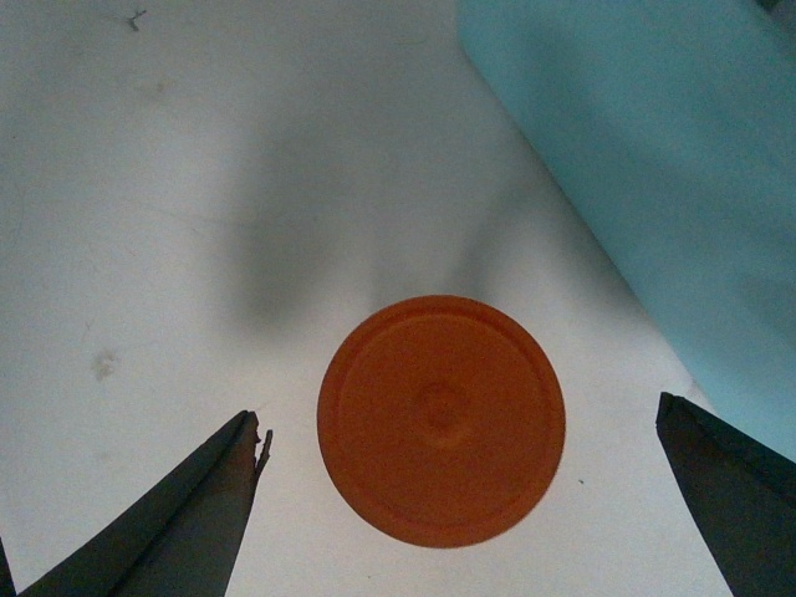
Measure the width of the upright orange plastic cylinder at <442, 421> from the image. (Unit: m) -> Around 0.047 m.
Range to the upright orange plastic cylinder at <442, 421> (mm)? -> Around 93 mm.
